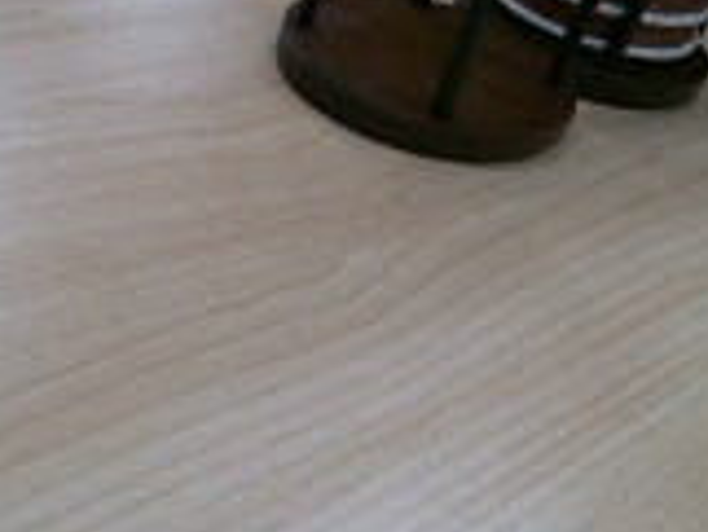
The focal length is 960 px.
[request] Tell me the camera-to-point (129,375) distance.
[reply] 204 mm
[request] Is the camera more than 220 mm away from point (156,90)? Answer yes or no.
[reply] yes
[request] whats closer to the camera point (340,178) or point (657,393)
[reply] point (657,393)
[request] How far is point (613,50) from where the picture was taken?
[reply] 377 mm
